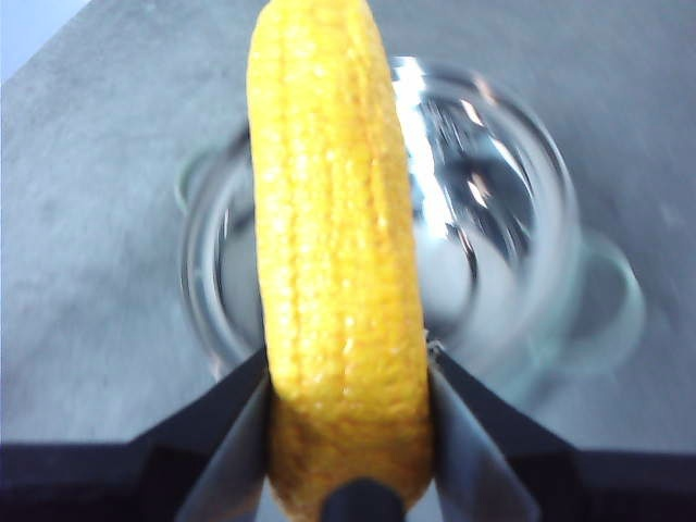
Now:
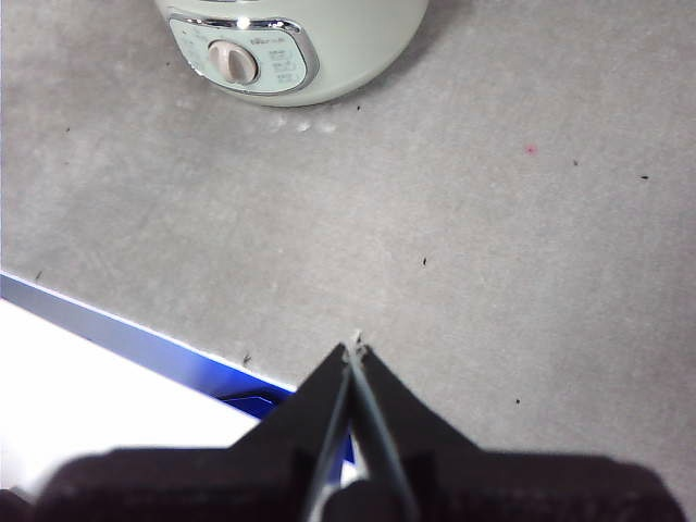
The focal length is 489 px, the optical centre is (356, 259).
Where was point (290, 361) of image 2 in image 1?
out of view
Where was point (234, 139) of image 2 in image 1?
hidden
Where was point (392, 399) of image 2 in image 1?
on the gripper
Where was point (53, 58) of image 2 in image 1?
[119, 279]
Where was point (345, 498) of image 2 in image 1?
on the gripper
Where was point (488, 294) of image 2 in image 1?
out of view
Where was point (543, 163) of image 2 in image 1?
out of view
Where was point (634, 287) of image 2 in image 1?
out of view
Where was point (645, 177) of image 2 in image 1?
out of view
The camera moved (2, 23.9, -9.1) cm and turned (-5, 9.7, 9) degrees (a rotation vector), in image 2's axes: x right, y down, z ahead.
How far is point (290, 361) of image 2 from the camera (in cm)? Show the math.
In image 1: out of view, so can't triangulate
Depth ≈ 37.9 cm
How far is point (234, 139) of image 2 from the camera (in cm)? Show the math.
In image 1: hidden, so can't triangulate
Depth ≈ 45.9 cm
